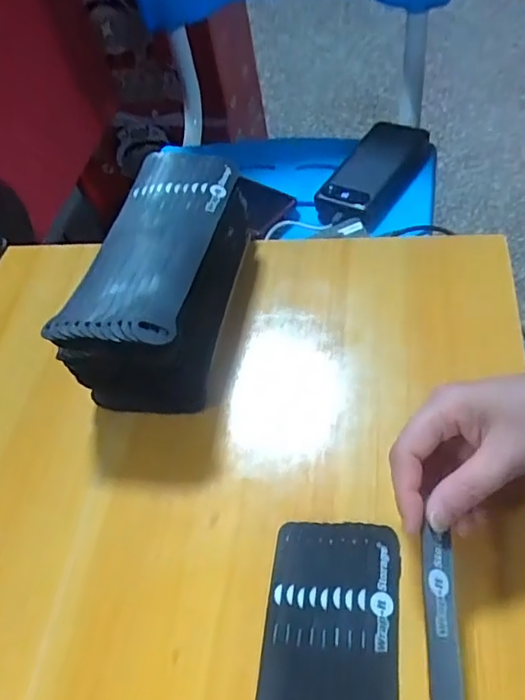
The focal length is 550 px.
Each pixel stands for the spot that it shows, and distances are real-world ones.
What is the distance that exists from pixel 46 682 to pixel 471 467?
0.910 ft

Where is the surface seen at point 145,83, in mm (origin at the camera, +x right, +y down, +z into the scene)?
(-275, -627, 1285)

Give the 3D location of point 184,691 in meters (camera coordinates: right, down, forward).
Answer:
(-0.045, 0.195, 0.311)

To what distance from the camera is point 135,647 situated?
1.078 feet

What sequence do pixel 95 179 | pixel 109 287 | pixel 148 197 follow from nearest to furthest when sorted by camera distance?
pixel 109 287 < pixel 148 197 < pixel 95 179

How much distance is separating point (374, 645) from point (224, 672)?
0.086 metres

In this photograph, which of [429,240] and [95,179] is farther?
[95,179]

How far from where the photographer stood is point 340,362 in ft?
1.814

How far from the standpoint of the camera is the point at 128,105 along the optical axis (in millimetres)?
1377

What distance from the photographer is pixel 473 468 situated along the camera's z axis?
0.285 metres

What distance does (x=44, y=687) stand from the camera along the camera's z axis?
0.325m

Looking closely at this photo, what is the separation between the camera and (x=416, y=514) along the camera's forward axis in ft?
0.934

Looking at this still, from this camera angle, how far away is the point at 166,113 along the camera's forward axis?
4.379 feet

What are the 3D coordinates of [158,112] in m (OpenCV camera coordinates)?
(-0.257, -0.586, 1.348)

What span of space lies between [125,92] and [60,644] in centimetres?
131.0

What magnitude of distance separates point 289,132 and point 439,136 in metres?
0.575

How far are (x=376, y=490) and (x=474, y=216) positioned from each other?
3.805ft

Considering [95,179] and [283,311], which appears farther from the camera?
[95,179]

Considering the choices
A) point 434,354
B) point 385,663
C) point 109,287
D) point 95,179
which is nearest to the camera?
point 385,663

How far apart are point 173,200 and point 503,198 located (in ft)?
3.906

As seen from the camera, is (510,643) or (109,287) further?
(109,287)

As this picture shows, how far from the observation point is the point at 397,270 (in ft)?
1.706

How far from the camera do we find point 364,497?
0.350m
